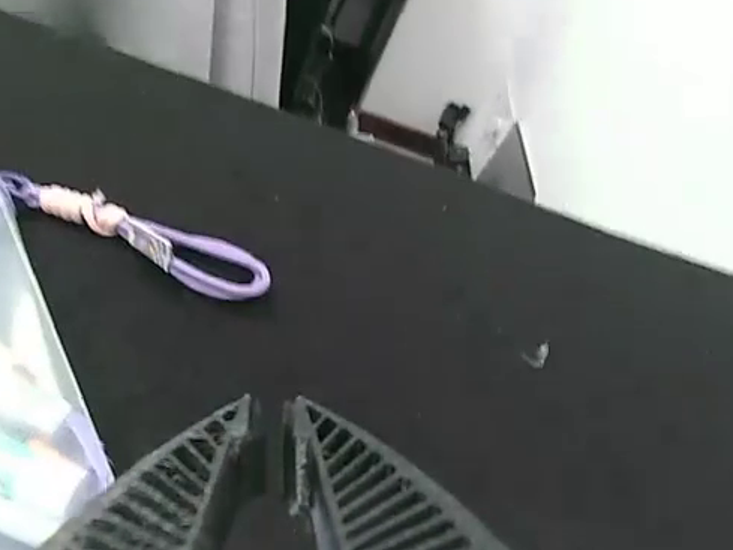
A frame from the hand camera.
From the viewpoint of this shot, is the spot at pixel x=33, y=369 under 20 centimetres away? Nope
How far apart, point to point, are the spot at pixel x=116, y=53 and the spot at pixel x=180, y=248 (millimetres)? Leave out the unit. 192
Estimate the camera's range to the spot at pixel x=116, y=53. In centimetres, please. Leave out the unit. 48.5
